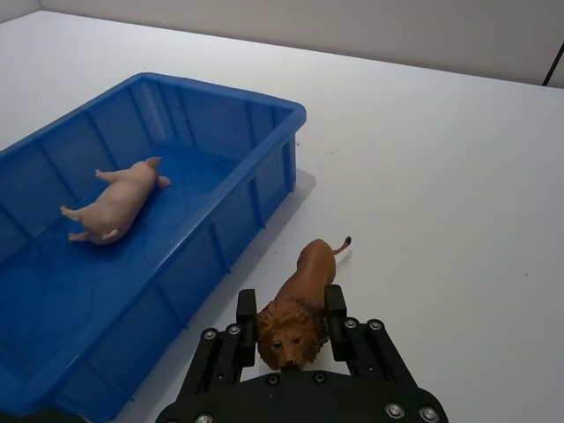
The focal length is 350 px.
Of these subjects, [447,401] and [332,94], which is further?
[332,94]

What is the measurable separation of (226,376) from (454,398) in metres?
0.14

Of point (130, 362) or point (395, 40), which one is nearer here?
point (130, 362)

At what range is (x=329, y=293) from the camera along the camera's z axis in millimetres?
162

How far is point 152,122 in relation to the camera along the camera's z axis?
0.34m

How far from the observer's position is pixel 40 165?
0.863 feet

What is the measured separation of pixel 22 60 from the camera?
562 mm

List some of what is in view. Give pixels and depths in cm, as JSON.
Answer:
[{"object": "pig", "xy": [115, 204], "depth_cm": 25.9}, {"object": "table", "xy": [441, 175], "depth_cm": 30.5}, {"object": "lion", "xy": [300, 308], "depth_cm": 16.2}, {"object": "box", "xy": [256, 190], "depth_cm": 24.1}]

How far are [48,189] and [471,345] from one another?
1.048 ft

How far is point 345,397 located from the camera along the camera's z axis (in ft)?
0.34

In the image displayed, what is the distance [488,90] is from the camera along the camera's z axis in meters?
0.40

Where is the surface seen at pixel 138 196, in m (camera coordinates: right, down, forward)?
(-0.113, -0.012, 0.276)

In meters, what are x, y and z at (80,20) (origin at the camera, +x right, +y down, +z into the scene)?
(-0.393, -0.376, 0.676)

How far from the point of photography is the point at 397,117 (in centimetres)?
37.2

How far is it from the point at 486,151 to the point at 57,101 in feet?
1.69

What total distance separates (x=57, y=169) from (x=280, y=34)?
38.7 cm

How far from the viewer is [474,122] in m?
0.35

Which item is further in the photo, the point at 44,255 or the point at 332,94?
the point at 332,94
